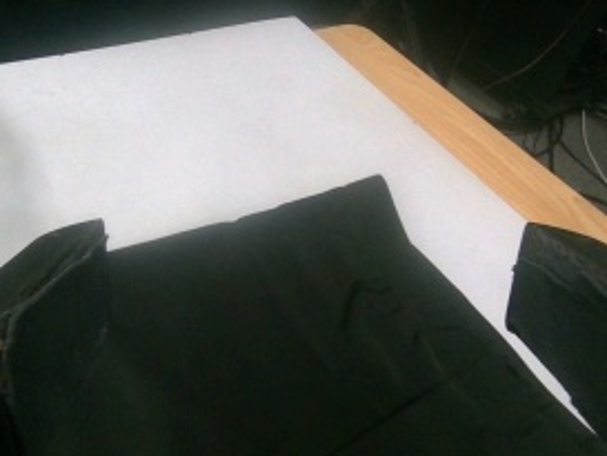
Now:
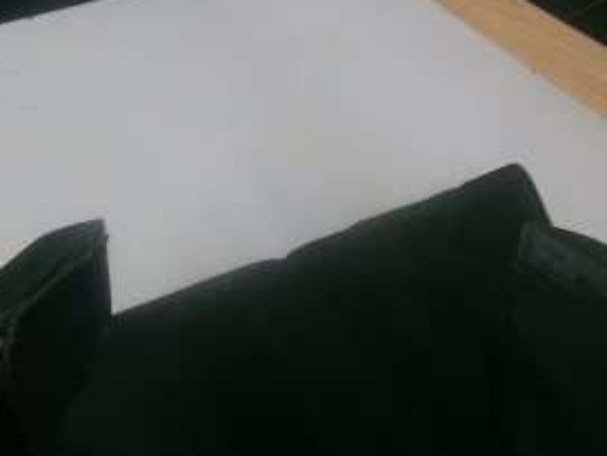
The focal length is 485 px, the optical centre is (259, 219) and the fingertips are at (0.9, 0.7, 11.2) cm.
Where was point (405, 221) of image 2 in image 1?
[309, 205]
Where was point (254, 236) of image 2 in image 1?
[214, 210]
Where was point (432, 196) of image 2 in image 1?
[326, 191]
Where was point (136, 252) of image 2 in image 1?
[134, 215]
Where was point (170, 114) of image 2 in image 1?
[162, 131]
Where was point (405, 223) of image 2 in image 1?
[309, 206]
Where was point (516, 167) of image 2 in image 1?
[379, 177]
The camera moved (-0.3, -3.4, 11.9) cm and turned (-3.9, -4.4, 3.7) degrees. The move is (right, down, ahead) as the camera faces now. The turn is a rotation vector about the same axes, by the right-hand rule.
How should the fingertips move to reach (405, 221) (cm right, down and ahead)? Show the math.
Same point in image 1: (309, 205)
Lens distortion: small
Without the rotation = (309, 205) rotated by (3.9, 4.4, -3.7) degrees = (345, 167)
Shift in x = 345 - 405 = -60 px
Pixels from centre = 345 - 259 = 86 px
Depth = (focal length * move right - pixels from centre * move ahead) / shift = (485 * (-0.3) - 86 * 11.9) / (-60) = (-145.5 - 1023.4) / (-60) = -1168.9 / (-60) = 19.5 cm
Right of the camera = (x - centre x) * depth / focal length = (405 - 259) * 19.5 / 485 = 5.9 cm
Down from the camera = (y - centre y) * depth / focal length = (221 - 219) * 19.5 / 485 = 0.1 cm
From the fingertips = (right, down, depth) - fingertips = (5.9, 0.1, 19.5) - (0.9, 0.7, 11.2) = (5.0, -0.6, 8.3) cm
Between the fingers? no
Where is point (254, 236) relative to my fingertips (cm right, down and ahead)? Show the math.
Same point in image 1: (214, 210)
Lens distortion: small
Without the rotation = (214, 210) rotated by (3.9, 4.4, -3.7) degrees = (250, 179)
Shift in y = 179 - 236 = -57 px
Pixels from centre = 179 - 219 = -40 px
Depth = (focal length * move down - pixels from centre * move ahead) / shift = (485 * (-3.4) - (-40) * 11.9) / (-57) = (-1649 - (-476)) / (-57) = -1173 / (-57) = 20.6 cm
Right of the camera = (x - centre x) * depth / focal length = (254 - 259) * 20.6 / 485 = -0.2 cm
Down from the camera = (y - centre y) * depth / focal length = (236 - 219) * 20.6 / 485 = 0.7 cm
From the fingertips = (right, down, depth) - fingertips = (-0.2, 0.7, 20.6) - (0.9, 0.7, 11.2) = (-1.1, 0.0, 9.4) cm
Between the fingers? no
